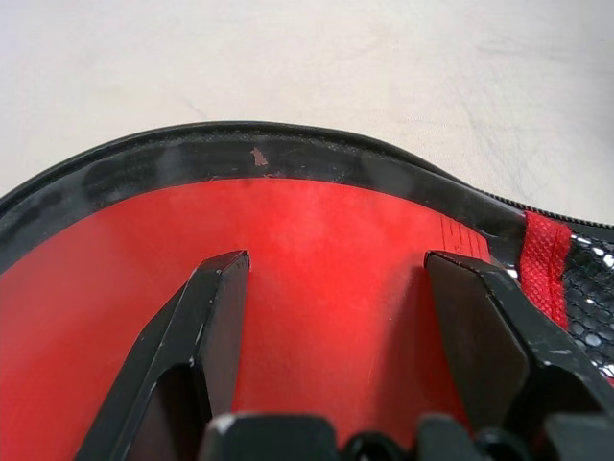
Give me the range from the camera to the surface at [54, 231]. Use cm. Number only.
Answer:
11.4
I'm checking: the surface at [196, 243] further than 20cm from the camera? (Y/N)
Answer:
N
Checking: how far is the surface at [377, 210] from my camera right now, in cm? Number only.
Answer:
11.7
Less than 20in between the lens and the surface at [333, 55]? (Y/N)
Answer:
Y
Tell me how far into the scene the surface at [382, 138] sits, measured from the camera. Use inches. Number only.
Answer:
5.8
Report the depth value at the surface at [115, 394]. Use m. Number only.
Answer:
0.057
